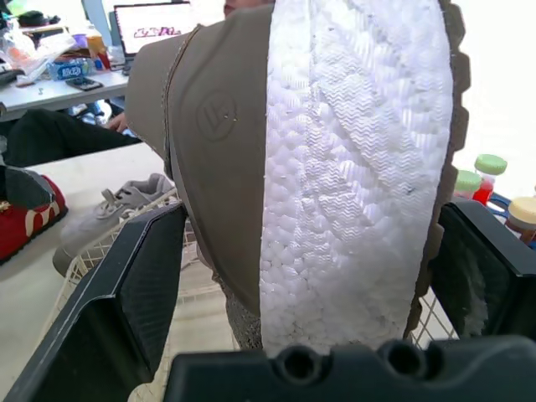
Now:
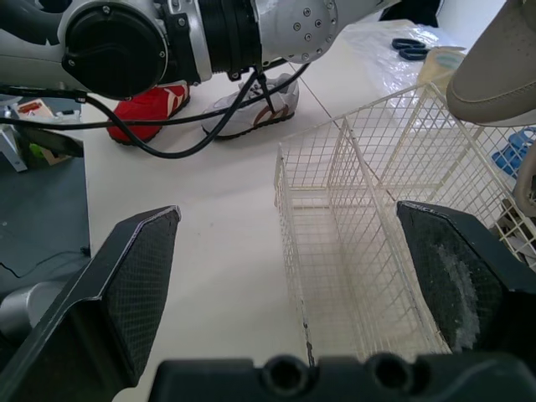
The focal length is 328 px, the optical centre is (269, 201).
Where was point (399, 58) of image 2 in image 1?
hidden
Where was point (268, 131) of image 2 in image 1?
hidden
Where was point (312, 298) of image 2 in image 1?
out of view
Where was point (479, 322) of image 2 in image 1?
on the gripper
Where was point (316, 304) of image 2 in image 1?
out of view
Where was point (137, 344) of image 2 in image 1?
on the gripper
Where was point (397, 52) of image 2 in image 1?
hidden
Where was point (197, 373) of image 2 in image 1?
on the gripper
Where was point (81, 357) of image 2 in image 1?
on the gripper
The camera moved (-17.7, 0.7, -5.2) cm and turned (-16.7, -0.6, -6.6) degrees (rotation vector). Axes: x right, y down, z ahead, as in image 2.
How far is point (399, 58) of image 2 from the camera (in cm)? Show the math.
Same point in image 1: hidden, so can't triangulate
Depth by eye ≈ 69.3 cm
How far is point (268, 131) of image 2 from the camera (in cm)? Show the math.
Same point in image 1: hidden, so can't triangulate
Depth by eye ≈ 50.6 cm
